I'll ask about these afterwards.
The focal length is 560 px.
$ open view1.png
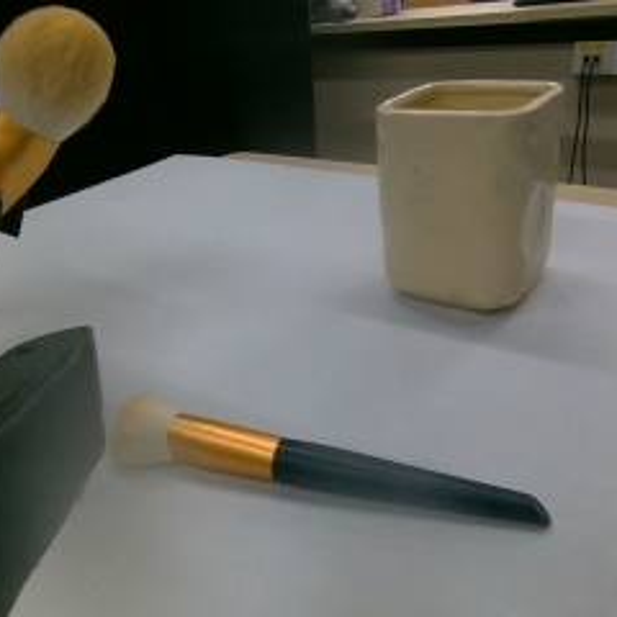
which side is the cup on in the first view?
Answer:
right
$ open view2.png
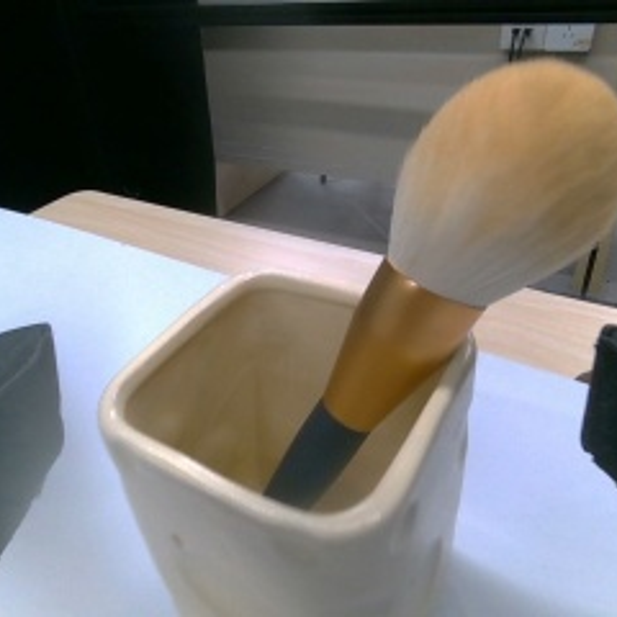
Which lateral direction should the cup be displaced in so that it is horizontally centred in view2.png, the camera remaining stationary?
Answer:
right
